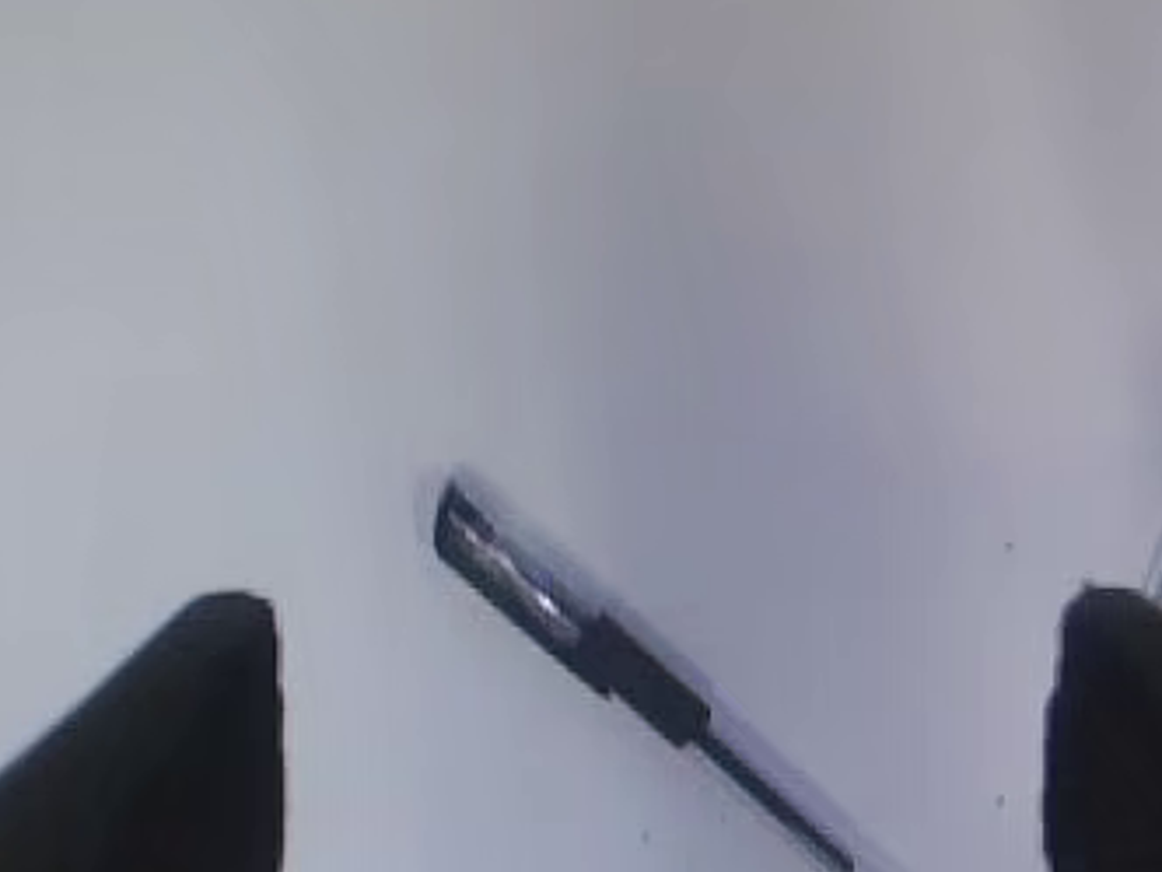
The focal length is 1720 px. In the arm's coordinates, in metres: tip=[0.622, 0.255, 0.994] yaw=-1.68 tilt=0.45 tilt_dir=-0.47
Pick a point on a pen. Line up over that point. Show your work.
Pen: at (502, 565)
Spot straight below the gripper: (468, 474)
Offset right in the picture ≈ 0.007 m
Offset up in the picture ≈ -0.017 m
Picture right, in the arm's axes = (cos(yaw), sin(yaw)) = (cos(-1.68), sin(-1.68)) = (-0.109, -0.994)
Picture up, in the arm's axes = (-sin(yaw), cos(yaw)) = (0.994, -0.109)
Move = offset right · picture right + offset up · picture up = 0.007 · (-0.109, -0.994) + (-0.017) · (0.994, -0.109) = (-0.018, -0.005) m
Target = tip + move = (0.622, 0.255) + (-0.018, -0.005) = (0.604, 0.250) m
Length of the move = √((-0.018)² + (-0.005)²) = 0.019 m
Lined up to begin with (within 0.02 m)? 0.019 < 0.02, so yes
